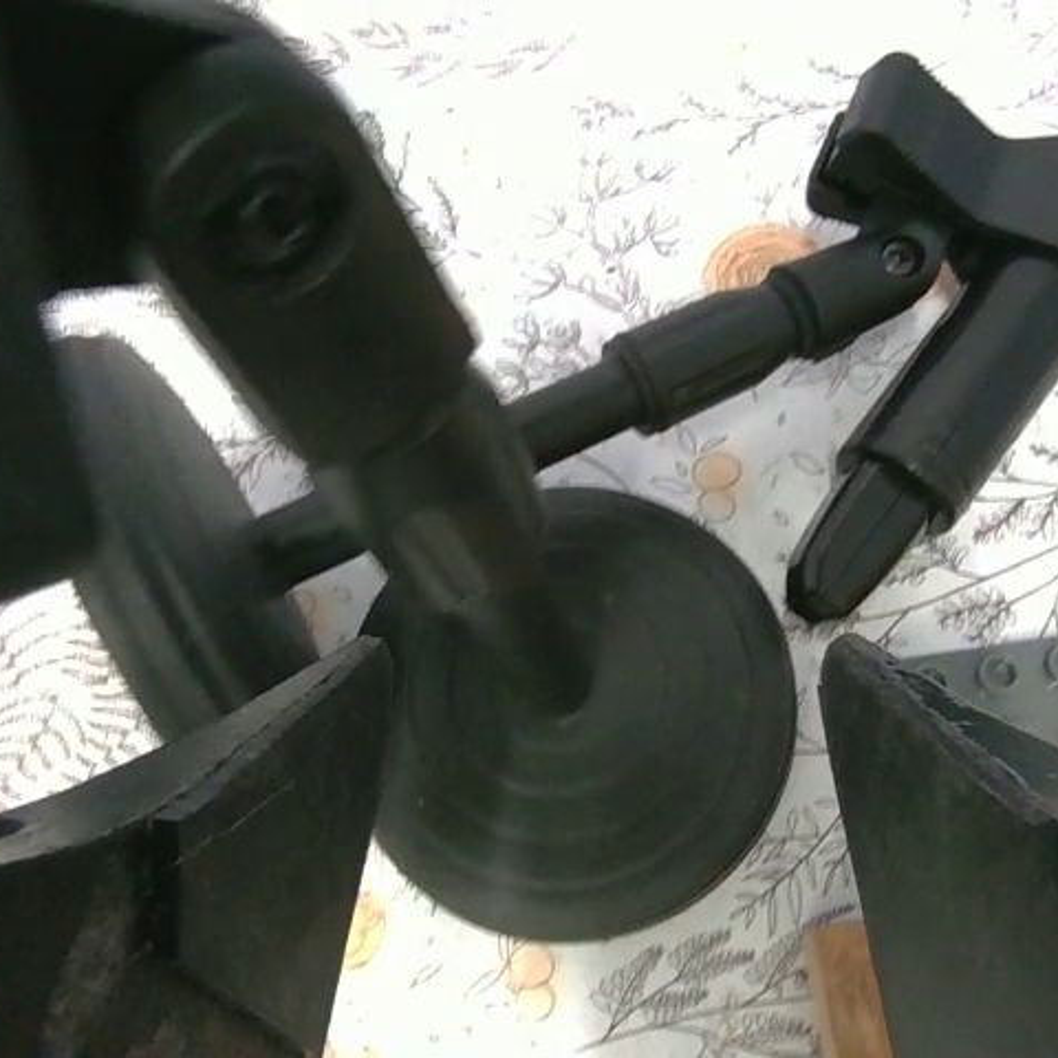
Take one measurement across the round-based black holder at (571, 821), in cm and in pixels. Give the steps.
True size ≈ 10.5 cm
Edge pixels: (568, 491), (597, 937)
Size in pixels = √((597 − 568)² + (937 − 491)²) = 447 px
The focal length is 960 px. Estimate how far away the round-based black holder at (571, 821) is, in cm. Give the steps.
Depth = focal length × true size / size in pixels = 960 × 10.5 / 447 = 22.6 cm
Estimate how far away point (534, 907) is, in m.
0.207
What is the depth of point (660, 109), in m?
0.309
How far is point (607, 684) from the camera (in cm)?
21.8
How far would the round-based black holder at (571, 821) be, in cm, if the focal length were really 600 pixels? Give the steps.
Depth = focal length × true size / size in pixels = 600 × 10.5 / 447 = 14.1 cm
